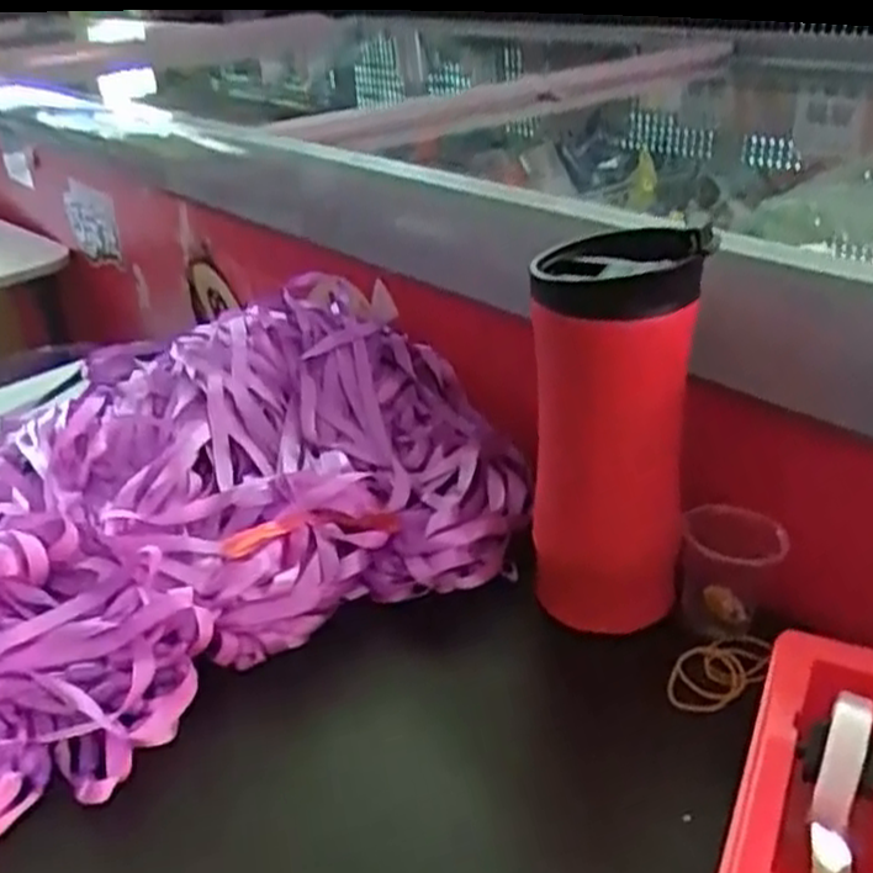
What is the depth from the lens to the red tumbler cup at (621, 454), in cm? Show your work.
Opposite edges: (621, 230), (621, 633)
Physical size parallel to the image plane ≈ 19.7 cm
Size in the image = 633 - 230 = 403 px
Focal length ≈ 920 px
Depth = focal length × physical size / size in the image = 920 × 19.7 / 403 = 45.0 cm
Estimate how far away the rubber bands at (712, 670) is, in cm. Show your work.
Opposite edges: (665, 689), (769, 662)
Physical size parallel to the image plane ≈ 5.1 cm
Size in the image = √((769 - 665)² + (689 - 662)²) = 107 px
Depth = focal length × physical size / size in the image = 920 × 5.1 / 107 = 43.9 cm
